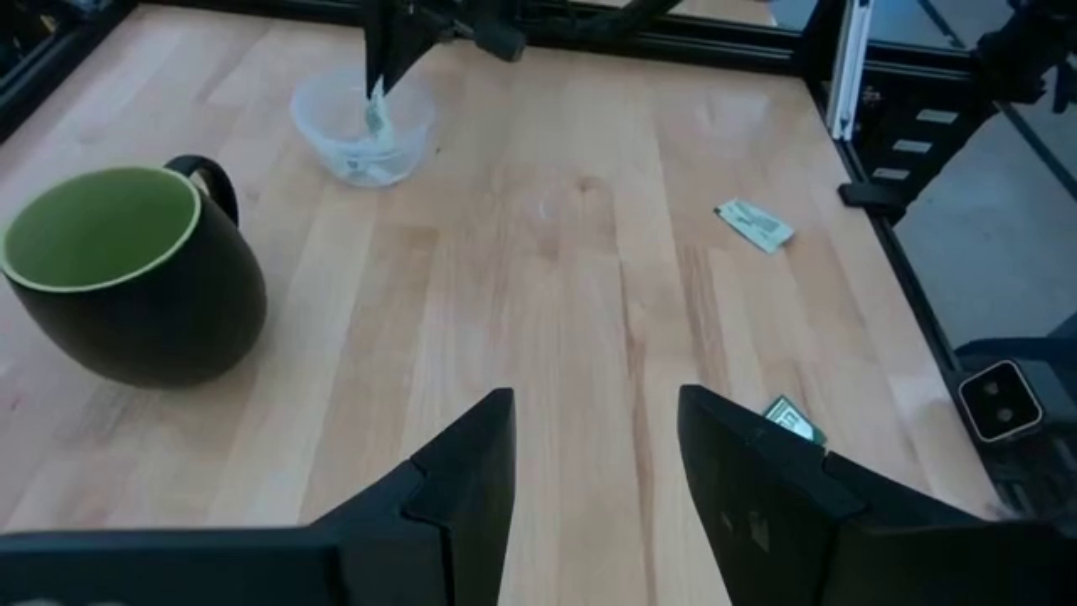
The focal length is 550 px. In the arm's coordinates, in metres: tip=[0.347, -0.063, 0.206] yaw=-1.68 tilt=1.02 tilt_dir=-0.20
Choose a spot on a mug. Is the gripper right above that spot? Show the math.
Mug: at (127, 278)
Where the gripper would land: (505, 602)
Offset right in the image ≈ -0.183 m
Offset up in the image ≈ 0.107 m
Image right, in the arm's axes = (cos(yaw), sin(yaw)) = (cos(-1.68), sin(-1.68)) = (-0.109, -0.994)
Image up, in the arm's axes = (-sin(yaw), cos(yaw)) = (0.994, -0.109)
Move = offset right * image right + offset up * image up = -0.183 * (-0.109, -0.994) + 0.107 * (0.994, -0.109) = (0.126, 0.170) m
Target = tip + move = (0.347, -0.063) + (0.126, 0.170) = (0.473, 0.107) m
Length of the move = sqrt(0.126^2 + 0.170^2) = 0.212 m
Lined up (within 0.02 m)? 0.212 >= 0.02, so no
